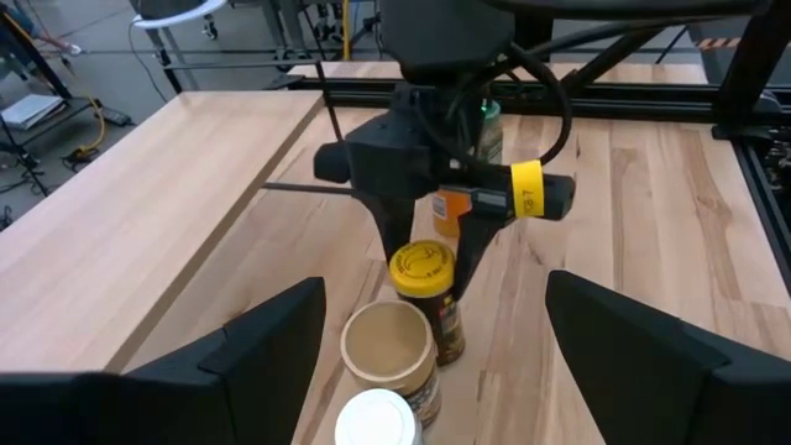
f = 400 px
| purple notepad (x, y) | not in view |
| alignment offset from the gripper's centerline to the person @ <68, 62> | not visible |
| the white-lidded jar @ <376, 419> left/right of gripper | left |
